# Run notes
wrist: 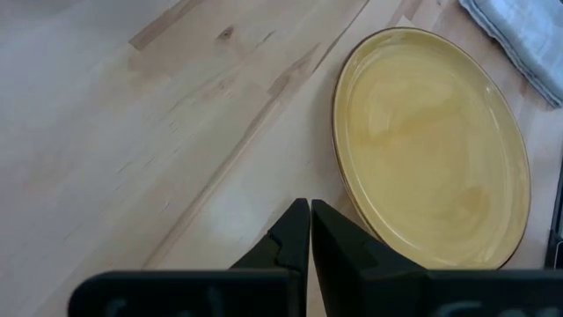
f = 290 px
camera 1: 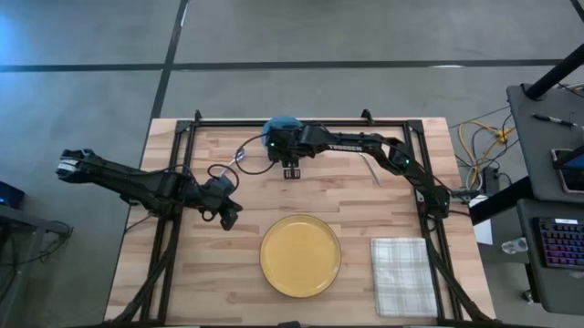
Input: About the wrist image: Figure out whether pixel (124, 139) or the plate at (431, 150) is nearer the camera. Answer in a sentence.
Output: Pixel (124, 139) is the nearer one.
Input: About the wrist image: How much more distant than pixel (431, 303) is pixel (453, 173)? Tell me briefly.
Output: 28.5 centimetres more distance.
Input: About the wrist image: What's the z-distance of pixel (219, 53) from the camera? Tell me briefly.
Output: Depth: 28.2 centimetres.
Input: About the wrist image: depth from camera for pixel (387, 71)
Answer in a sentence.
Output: It's about 32.9 centimetres away.
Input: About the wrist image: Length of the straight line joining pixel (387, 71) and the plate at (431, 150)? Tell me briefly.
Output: Best guess: 10.3 centimetres.
